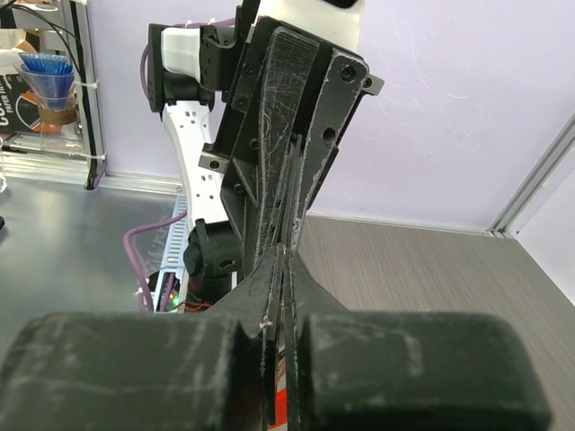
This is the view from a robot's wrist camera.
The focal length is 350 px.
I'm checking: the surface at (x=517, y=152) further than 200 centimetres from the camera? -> No
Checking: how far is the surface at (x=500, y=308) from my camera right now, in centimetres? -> 68.1 centimetres
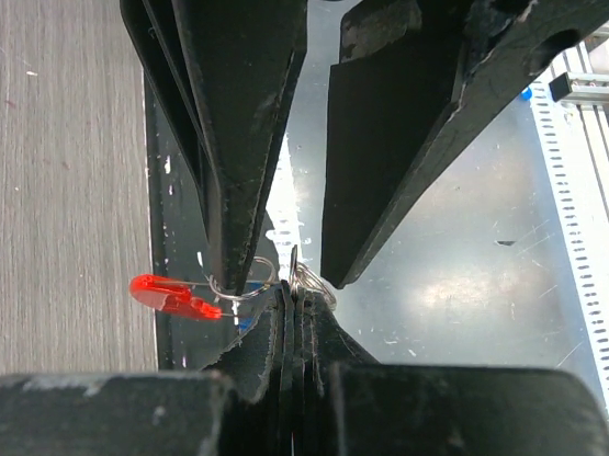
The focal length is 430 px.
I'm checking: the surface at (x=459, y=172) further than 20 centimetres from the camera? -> Yes
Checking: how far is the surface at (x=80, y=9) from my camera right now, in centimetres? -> 42.2 centimetres
